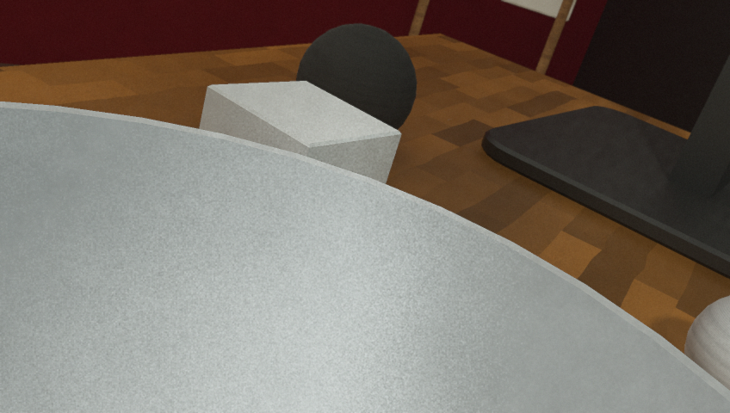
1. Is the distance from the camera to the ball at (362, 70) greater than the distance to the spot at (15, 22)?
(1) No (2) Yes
1
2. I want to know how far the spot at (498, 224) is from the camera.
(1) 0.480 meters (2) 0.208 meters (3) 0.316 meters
3
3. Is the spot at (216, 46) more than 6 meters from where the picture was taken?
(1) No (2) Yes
1
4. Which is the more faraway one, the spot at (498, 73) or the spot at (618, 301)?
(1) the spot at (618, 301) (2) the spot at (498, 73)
2
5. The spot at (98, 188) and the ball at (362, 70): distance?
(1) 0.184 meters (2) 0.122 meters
1
